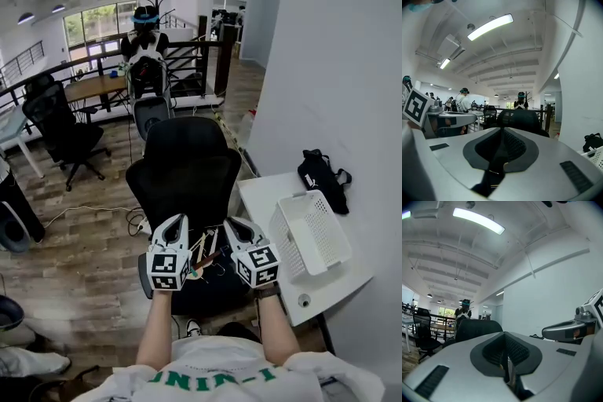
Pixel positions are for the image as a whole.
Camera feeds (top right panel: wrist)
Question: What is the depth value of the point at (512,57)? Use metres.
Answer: 2.505 m from the camera.

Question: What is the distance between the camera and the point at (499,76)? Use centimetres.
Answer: The point at (499,76) sits about 472.6 cm away.

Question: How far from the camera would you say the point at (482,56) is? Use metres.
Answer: Roughly 2.330 m.

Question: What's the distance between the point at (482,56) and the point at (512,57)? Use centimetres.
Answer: Looks like 146.0 cm.

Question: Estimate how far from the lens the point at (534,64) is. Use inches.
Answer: The depth is 105.1 in.

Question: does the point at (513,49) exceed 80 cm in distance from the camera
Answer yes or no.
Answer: Yes.

